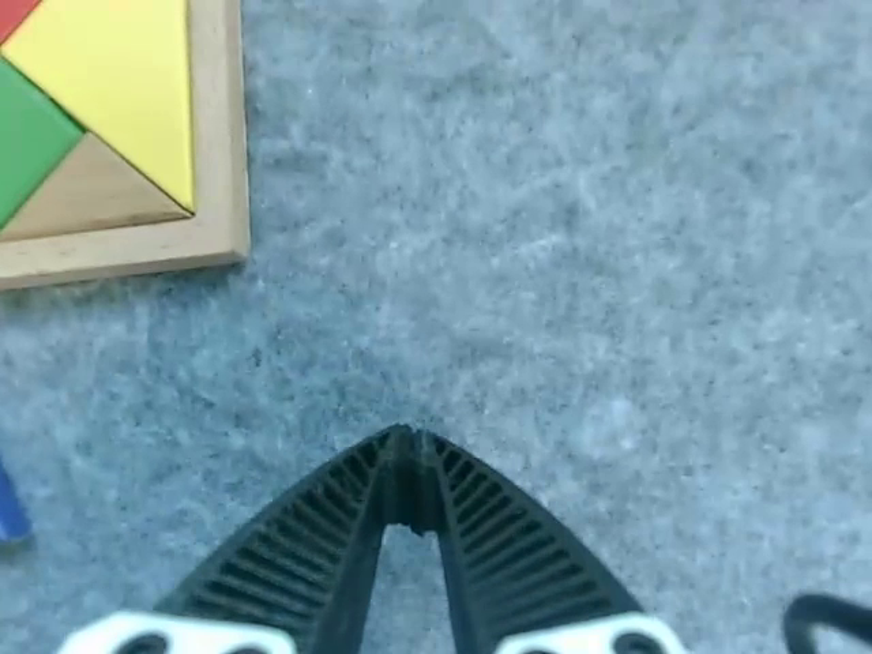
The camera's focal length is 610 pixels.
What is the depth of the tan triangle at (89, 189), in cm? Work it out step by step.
Actual span ≈ 2.3 cm
Edge pixels: (83, 137), (95, 229)
Span in pixels = √((95 − 83)² + (229 − 137)²) = 93 px
Distance from the camera = focal length × actual span / span in pixels = 610 × 2.3 / 93 = 15.1 cm
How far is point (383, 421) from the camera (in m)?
0.139
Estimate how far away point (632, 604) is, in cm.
8.2
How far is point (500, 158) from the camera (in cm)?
14.5
